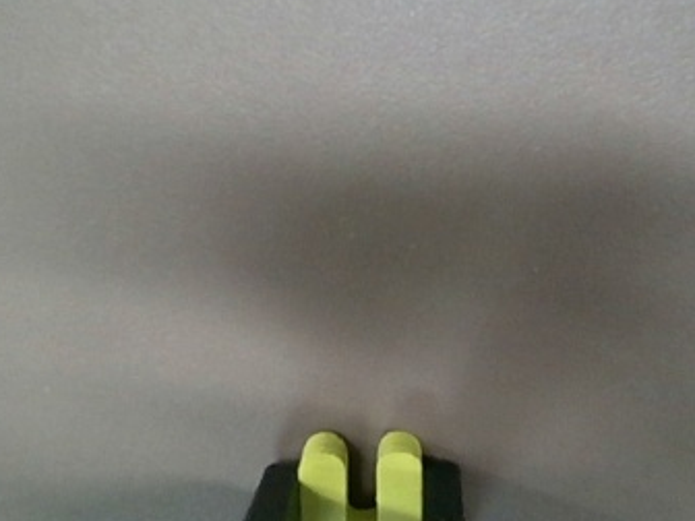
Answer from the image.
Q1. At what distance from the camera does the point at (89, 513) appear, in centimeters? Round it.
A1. about 17 centimeters

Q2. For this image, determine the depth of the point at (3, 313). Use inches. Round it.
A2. about 6 inches

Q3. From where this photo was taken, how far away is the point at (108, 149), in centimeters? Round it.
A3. about 15 centimeters

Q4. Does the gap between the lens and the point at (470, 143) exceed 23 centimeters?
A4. no

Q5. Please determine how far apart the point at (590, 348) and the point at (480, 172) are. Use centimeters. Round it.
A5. about 4 centimeters

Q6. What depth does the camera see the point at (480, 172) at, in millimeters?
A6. about 137 millimeters

